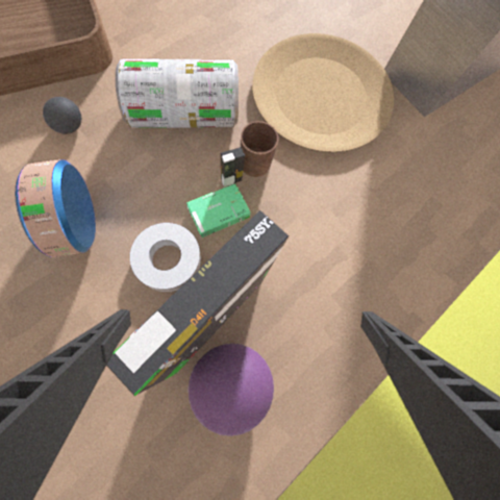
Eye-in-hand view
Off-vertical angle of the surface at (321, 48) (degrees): 69
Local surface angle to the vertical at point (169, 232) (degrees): 90
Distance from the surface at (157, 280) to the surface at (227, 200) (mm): 109
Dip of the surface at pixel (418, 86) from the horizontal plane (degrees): 90
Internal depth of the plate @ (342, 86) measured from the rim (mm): 10
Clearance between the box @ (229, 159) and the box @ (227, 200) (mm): 7
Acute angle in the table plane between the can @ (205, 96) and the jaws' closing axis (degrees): 4
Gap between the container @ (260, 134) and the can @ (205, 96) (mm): 20
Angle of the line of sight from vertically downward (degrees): 17
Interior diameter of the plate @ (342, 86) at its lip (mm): 166
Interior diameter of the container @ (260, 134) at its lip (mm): 36
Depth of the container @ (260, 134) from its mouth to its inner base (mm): 45
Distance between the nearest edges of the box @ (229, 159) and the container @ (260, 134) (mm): 5
